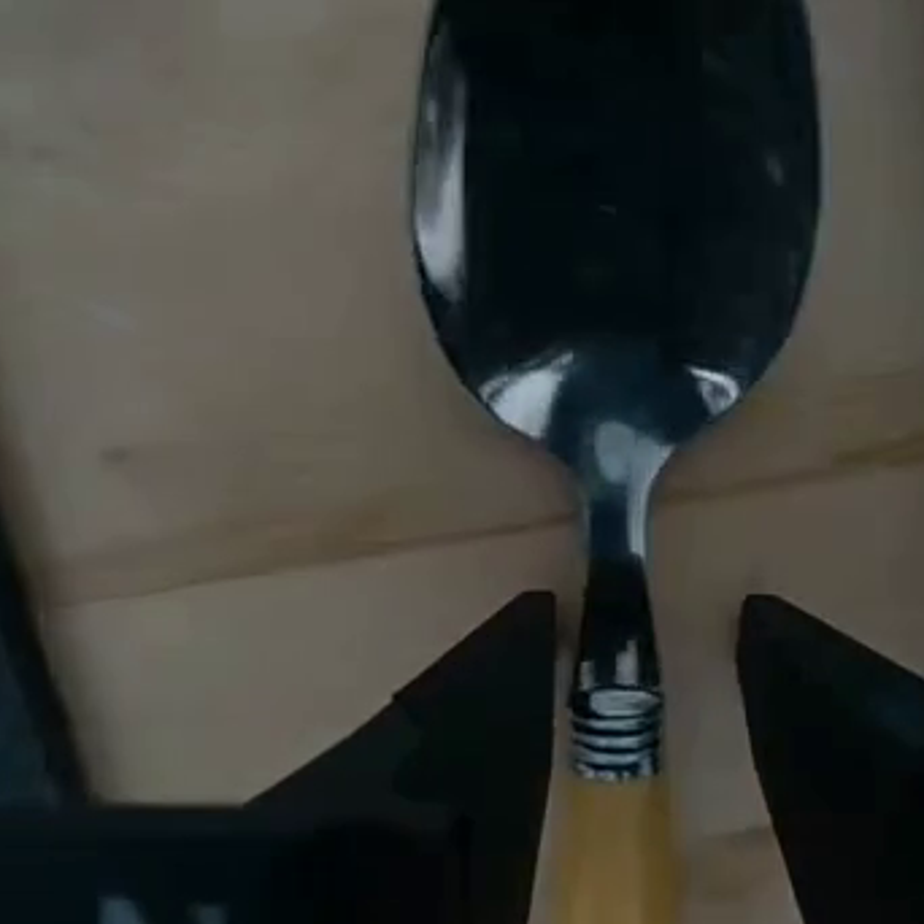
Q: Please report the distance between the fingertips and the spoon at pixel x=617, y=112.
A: 6.1cm.
